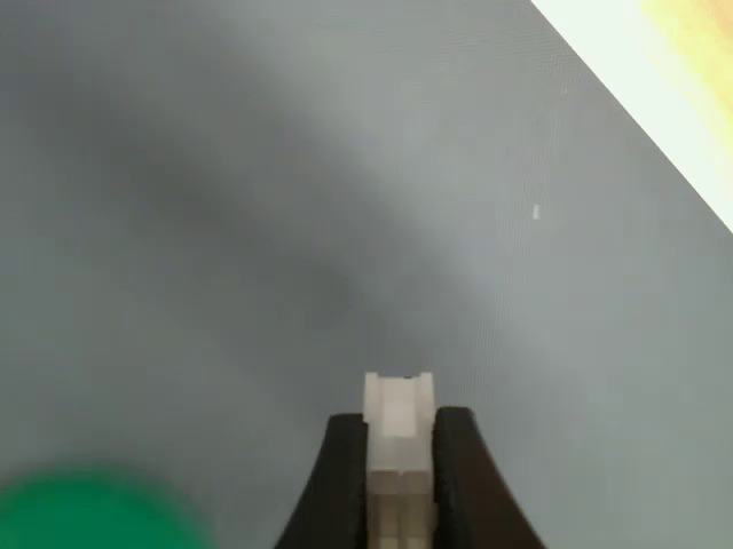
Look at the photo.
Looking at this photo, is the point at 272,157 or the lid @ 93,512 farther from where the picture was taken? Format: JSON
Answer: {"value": "lid @ 93,512"}
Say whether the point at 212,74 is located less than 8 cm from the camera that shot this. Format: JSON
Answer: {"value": false}
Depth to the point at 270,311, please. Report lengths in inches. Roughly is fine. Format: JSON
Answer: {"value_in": 8}
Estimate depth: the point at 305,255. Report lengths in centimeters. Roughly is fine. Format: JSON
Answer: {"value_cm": 21}
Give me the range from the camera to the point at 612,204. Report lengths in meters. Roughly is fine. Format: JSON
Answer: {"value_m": 0.20}
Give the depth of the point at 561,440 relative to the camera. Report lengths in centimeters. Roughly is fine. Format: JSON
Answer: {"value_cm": 23}
